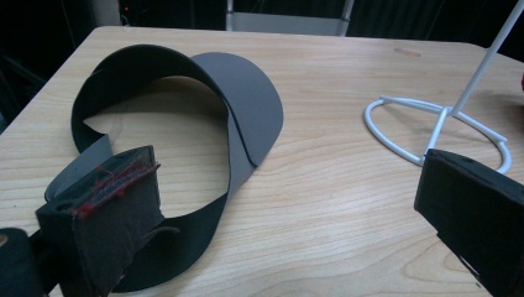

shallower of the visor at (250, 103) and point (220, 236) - Point (220, 236)
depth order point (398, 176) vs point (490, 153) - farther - Point (490, 153)
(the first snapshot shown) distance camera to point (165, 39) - 17 inches
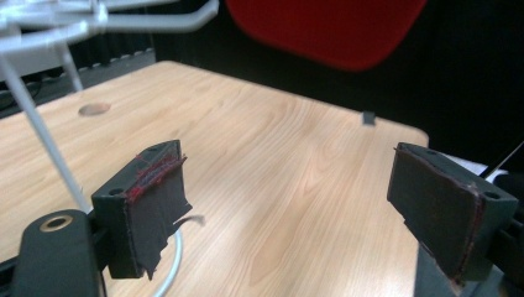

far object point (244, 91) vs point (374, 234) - Point (244, 91)
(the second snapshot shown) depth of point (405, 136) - 17 inches
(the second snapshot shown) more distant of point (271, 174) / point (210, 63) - Point (210, 63)
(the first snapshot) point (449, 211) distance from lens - 3 inches
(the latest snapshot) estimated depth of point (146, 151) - 3 inches
